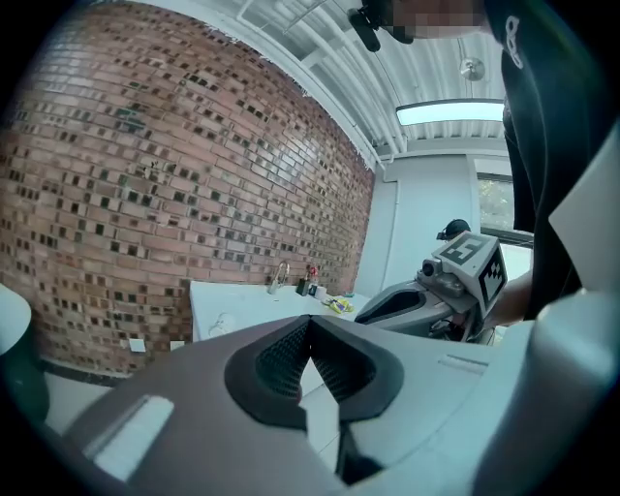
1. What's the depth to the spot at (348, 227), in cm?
~165.9 centimeters
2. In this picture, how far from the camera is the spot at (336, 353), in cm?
~7.2 centimeters
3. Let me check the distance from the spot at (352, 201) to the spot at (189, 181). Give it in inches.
~60.9 inches
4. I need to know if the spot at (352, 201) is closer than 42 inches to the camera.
No
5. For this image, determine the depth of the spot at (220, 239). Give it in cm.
~73.8 centimeters
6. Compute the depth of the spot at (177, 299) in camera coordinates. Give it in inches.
~23.6 inches
